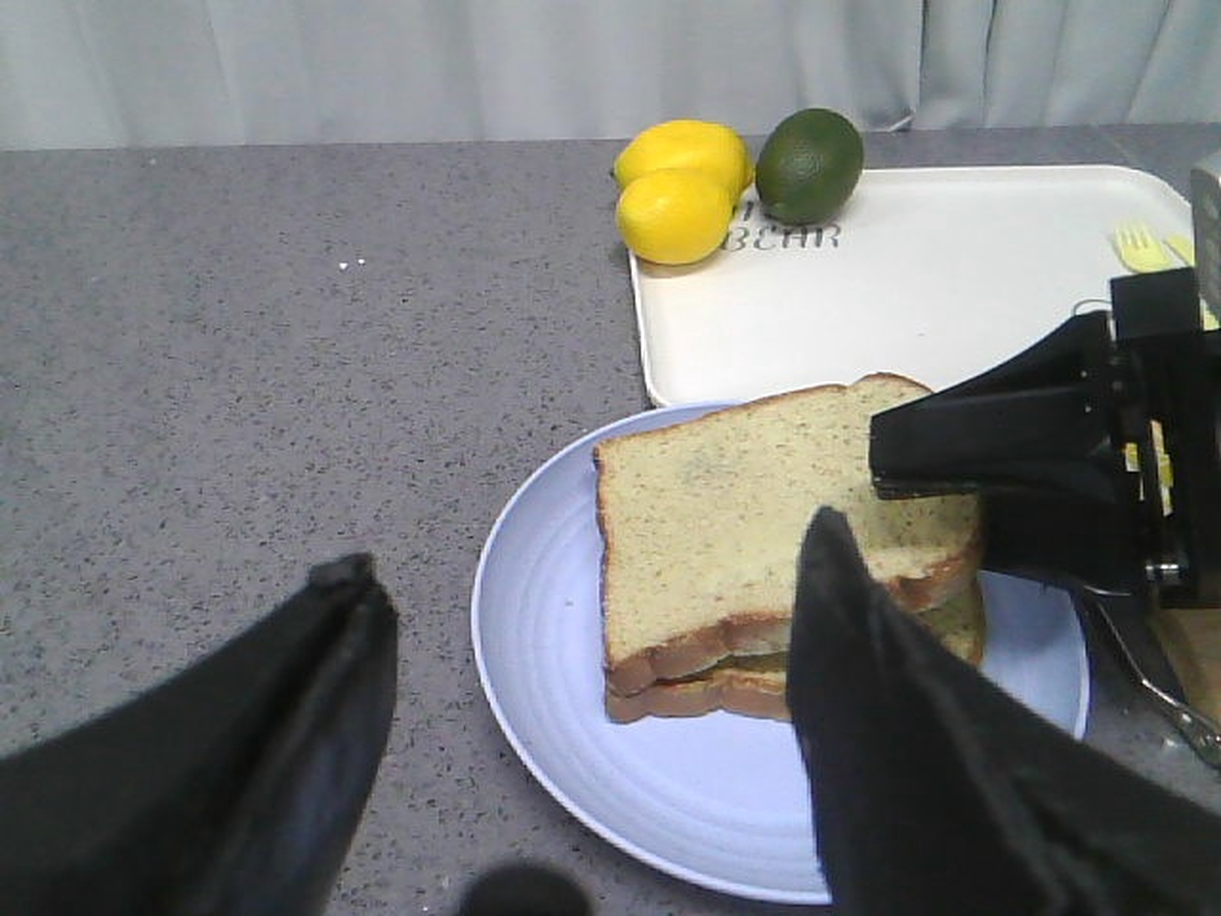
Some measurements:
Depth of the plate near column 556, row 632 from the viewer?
36.7 centimetres.
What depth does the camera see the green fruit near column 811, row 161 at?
58.9 centimetres.
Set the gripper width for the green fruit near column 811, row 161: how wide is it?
6.4 centimetres.
